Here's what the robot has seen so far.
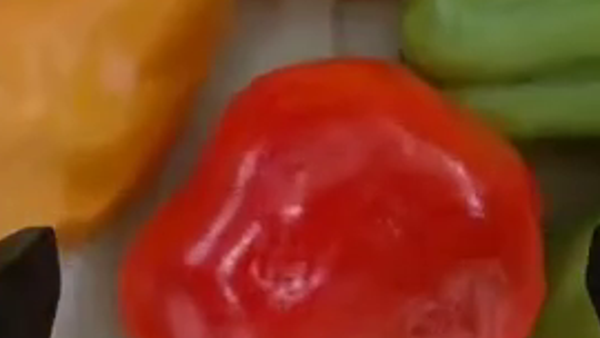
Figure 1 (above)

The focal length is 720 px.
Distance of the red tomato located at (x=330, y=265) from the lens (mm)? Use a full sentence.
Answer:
The camera is separated from the red tomato located at (x=330, y=265) by 117 mm.
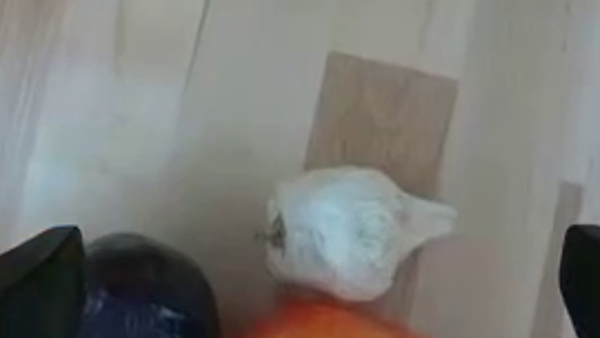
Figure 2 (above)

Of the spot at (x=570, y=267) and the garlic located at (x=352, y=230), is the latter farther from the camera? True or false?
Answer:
True.
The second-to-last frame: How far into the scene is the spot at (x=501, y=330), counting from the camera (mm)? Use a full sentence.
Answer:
The spot at (x=501, y=330) lies at roughly 121 mm from the camera.
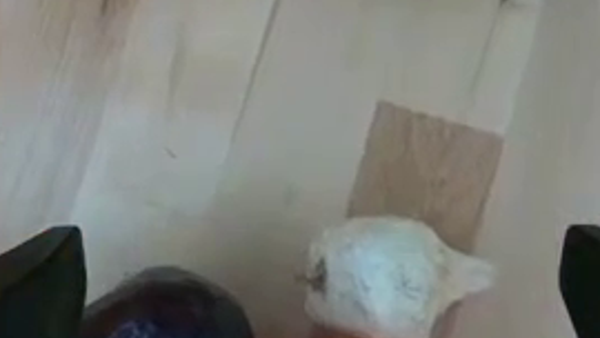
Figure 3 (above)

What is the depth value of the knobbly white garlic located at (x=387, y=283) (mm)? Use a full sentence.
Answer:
Seen from the camera, the knobbly white garlic located at (x=387, y=283) lies at a depth of 206 mm.
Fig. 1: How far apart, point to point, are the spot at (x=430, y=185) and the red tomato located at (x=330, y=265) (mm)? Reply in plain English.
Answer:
Straight-line distance, the spot at (x=430, y=185) to the red tomato located at (x=330, y=265): 21 mm.
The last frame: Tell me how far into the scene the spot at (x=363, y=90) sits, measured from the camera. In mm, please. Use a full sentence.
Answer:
Seen from the camera, the spot at (x=363, y=90) lies at a depth of 247 mm.
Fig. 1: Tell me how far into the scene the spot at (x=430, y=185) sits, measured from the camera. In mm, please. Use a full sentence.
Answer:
The camera's distance to the spot at (x=430, y=185) comes out to 117 mm.
